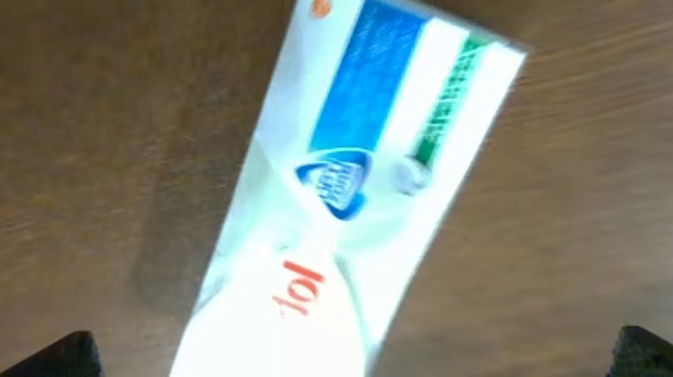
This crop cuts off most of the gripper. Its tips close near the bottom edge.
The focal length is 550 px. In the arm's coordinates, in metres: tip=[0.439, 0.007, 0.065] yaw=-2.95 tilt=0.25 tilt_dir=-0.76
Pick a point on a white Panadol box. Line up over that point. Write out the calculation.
White Panadol box: at (391, 75)
Where the gripper would land: (384, 258)
Gap right in the picture ~ 0.001 m
Gap up in the picture ~ 0.045 m
Picture right, in the arm's axes = (cos(yaw), sin(yaw)) = (cos(-2.95), sin(-2.95)) = (-0.982, -0.190)
Picture up, in the arm's axes = (-sin(yaw), cos(yaw)) = (0.190, -0.982)
Move = gap right * picture right + gap up * picture up = 0.001 * (-0.982, -0.190) + 0.045 * (0.190, -0.982) = (0.008, -0.044) m
Target = tip + move = (0.439, 0.007) + (0.008, -0.044) = (0.447, -0.037) m
Length of the move = sqrt(0.008**2 + (-0.044)**2) = 0.045 m
Lined up before the move (within 0.02 m)? 0.045 >= 0.02, so no
